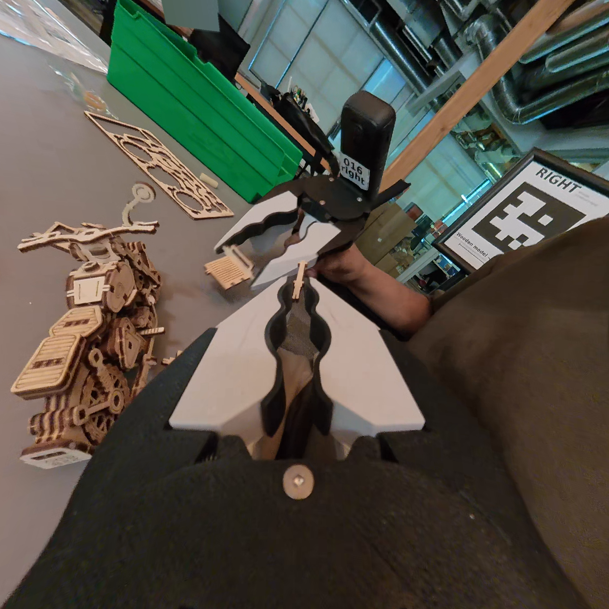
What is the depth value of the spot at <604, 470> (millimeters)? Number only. 146
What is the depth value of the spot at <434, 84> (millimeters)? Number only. 4026
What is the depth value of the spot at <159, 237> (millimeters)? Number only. 238
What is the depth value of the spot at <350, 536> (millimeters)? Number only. 44
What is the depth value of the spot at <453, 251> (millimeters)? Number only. 722
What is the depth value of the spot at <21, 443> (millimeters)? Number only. 103
